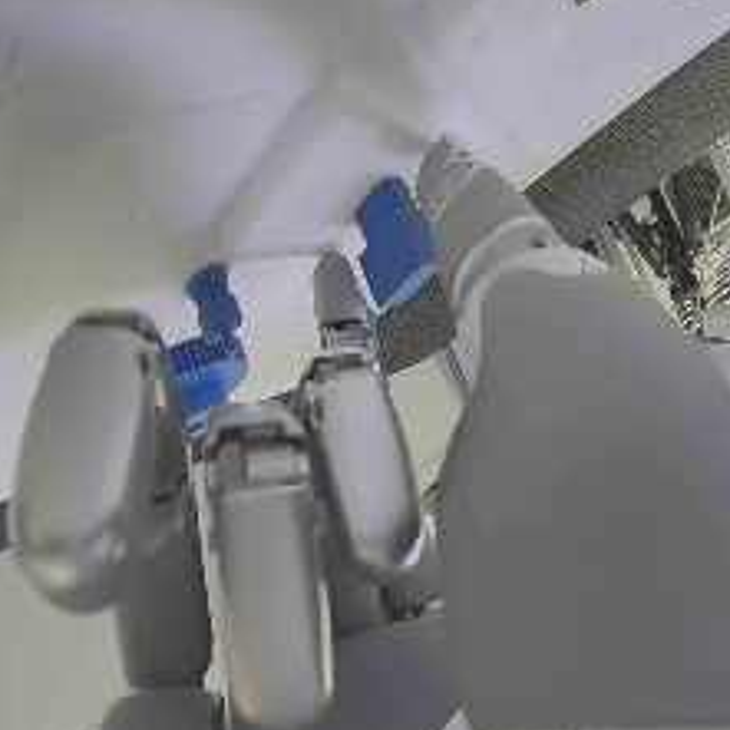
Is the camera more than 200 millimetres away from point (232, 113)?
Nope.

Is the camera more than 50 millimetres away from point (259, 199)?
Yep.

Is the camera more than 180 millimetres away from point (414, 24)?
Nope.

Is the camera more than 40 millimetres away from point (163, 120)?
Yep.

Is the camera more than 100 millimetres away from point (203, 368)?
Yep.

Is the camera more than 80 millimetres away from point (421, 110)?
Yep.

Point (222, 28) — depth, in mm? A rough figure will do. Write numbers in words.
Sixty-nine millimetres.

